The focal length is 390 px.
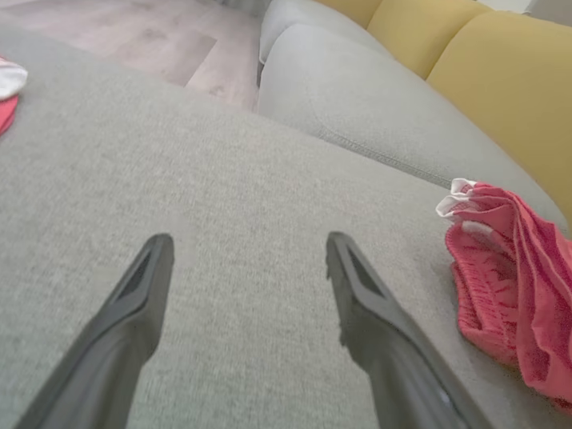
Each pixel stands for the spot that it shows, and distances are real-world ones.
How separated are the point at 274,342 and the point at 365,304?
0.11 m

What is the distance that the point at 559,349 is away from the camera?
7.38 inches

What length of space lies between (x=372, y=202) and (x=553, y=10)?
1.73 metres

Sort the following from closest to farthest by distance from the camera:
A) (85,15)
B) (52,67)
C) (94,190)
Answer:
(94,190)
(52,67)
(85,15)

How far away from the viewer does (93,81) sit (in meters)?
0.31

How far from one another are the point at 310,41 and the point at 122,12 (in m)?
1.23

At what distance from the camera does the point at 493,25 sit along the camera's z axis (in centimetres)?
136.0

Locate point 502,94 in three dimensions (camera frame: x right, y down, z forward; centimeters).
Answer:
(60.9, -33.8, 115.5)

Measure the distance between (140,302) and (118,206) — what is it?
0.14 meters

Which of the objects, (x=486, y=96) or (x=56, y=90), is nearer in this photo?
(x=56, y=90)

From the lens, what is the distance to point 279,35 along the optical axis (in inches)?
59.28

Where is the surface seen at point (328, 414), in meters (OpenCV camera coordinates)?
(0.017, 0.083, 0.164)

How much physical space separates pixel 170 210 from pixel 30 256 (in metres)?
0.07

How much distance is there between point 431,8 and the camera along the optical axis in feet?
5.83

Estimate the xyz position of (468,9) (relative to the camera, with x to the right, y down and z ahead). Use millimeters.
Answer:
(710, -803, 1581)

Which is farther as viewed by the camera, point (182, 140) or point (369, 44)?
point (369, 44)

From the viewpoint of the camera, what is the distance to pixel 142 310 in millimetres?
77

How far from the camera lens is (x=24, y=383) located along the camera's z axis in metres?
0.12

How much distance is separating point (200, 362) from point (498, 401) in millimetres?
158

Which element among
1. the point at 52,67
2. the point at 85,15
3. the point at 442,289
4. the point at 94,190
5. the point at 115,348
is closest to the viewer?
the point at 115,348

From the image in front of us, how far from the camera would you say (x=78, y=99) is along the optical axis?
0.28 metres

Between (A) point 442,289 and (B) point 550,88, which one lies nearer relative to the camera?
(A) point 442,289

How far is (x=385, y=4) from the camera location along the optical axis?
2457 millimetres
